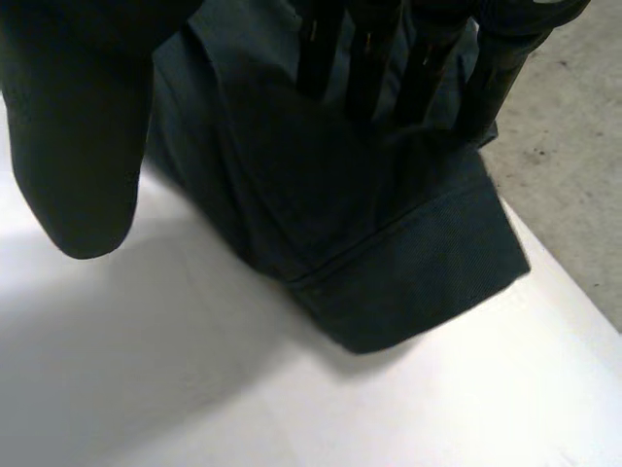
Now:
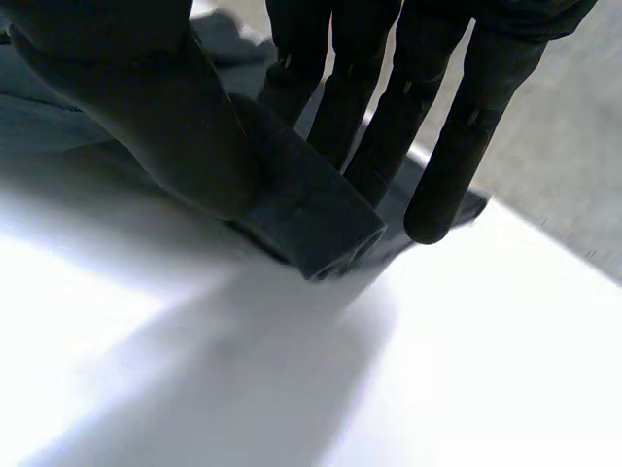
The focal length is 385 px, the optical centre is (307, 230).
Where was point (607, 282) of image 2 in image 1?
[618, 339]
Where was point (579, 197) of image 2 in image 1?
[615, 252]
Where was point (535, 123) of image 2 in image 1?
[594, 169]
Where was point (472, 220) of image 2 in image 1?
hidden
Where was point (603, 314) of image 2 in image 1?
[607, 367]
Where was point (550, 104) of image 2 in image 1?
[615, 154]
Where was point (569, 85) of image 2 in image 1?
out of view
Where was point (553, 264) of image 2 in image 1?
[572, 307]
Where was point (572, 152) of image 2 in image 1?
out of view
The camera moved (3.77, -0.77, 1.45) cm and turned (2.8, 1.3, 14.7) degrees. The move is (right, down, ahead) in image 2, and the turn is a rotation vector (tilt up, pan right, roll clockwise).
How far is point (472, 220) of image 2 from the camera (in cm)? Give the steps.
Same point in image 1: hidden, so can't triangulate
Depth by eye ~ 47.3 cm
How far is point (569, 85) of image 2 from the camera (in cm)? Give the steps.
Same point in image 1: out of view, so can't triangulate
Depth by eye ~ 47.3 cm
